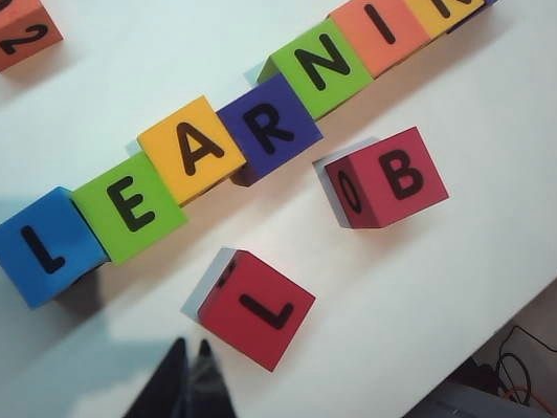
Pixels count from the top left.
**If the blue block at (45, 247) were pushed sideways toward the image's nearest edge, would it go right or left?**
left

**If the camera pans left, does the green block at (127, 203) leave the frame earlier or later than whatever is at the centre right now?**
later

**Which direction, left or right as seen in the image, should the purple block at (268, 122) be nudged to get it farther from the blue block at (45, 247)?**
right

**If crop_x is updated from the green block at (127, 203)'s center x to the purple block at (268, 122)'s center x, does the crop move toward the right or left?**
right

